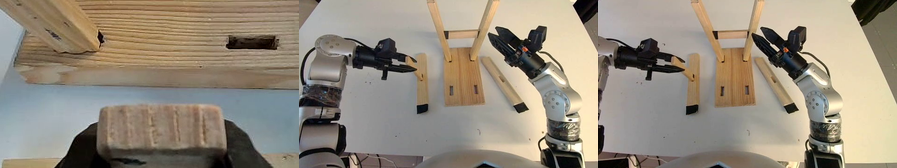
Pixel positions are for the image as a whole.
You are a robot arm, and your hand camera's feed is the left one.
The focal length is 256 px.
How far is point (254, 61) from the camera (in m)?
0.18
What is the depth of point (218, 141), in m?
0.07
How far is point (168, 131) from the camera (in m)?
0.07
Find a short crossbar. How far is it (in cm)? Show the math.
Location: (162, 132)
Opposite edges: (97, 149), (226, 146)
Size in pixels = √((226 - 97)² + (149 - 146)²) = 129 px
True size ≈ 3.3 cm
Depth = focal length × true size / size in pixels = 256 × 3.3 / 129 = 6.5 cm
